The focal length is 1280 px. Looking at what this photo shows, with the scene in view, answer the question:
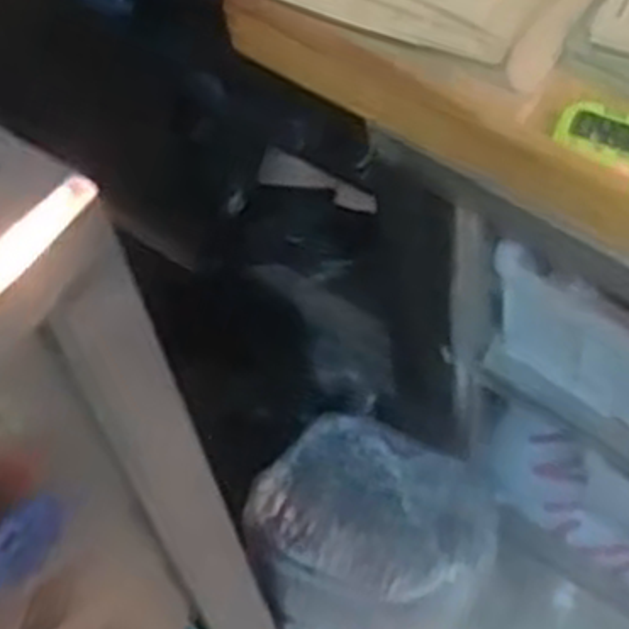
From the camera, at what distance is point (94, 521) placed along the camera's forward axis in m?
0.86

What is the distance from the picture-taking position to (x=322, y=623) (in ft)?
3.93

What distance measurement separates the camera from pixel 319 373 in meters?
1.42

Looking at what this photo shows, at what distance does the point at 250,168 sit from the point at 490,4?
2.012 feet

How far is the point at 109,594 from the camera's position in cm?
93.7

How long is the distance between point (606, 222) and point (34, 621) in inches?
17.69

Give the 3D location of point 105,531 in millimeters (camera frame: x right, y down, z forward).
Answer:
(-134, 140, 883)

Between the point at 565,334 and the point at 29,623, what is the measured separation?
444 mm

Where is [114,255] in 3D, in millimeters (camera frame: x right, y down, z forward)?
(-104, -32, 692)

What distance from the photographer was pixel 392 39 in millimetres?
791

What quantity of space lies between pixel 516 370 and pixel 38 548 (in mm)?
456

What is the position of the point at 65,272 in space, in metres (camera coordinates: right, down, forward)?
(-0.124, -0.023, 0.668)

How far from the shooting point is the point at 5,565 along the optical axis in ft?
2.52

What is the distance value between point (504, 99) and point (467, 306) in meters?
0.28

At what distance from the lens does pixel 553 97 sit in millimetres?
807

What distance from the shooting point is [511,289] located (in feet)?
3.37

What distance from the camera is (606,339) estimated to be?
0.99 metres

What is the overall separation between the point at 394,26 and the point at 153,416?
11.41 inches
